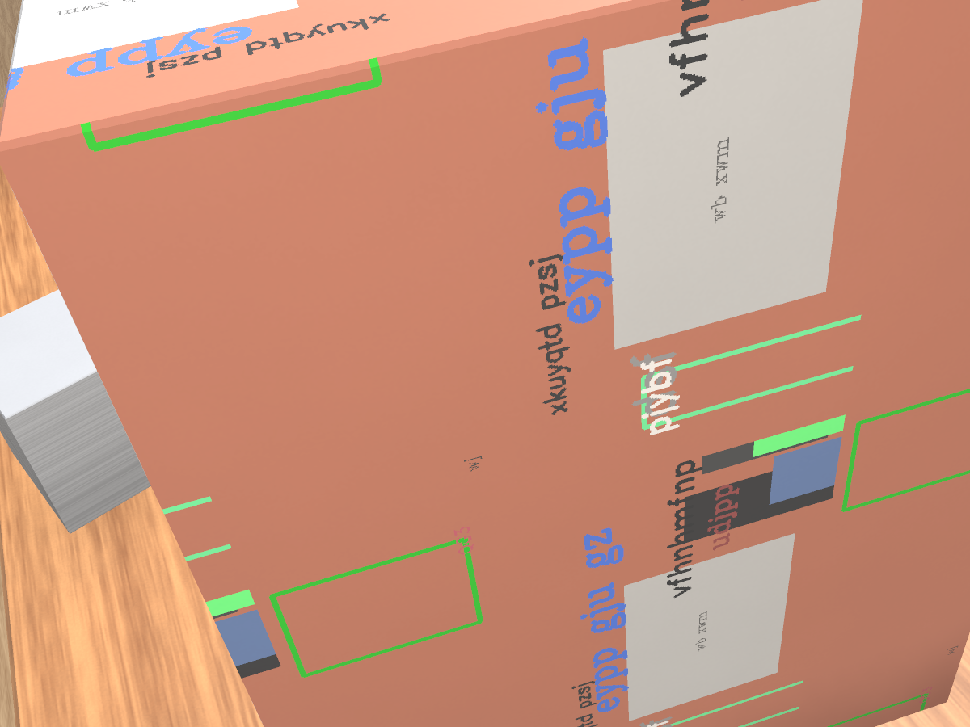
In this image, the depth of the surface at column 260, row 303 is roughly 14.5 centimetres.
Measured from the camera, the surface at column 153, row 505 sits behind the surface at column 928, row 227 by 20.2 centimetres.
Of the surface at column 286, row 565 and the surface at column 197, row 402, the lower depth value goes to the surface at column 197, row 402.
The surface at column 238, row 364 appears at a camera distance of 15.0 centimetres.
The camera is separated from the surface at column 238, row 114 by 12.8 centimetres.
From the surface at column 238, row 114 to the surface at column 238, row 364 it is 3.9 centimetres.
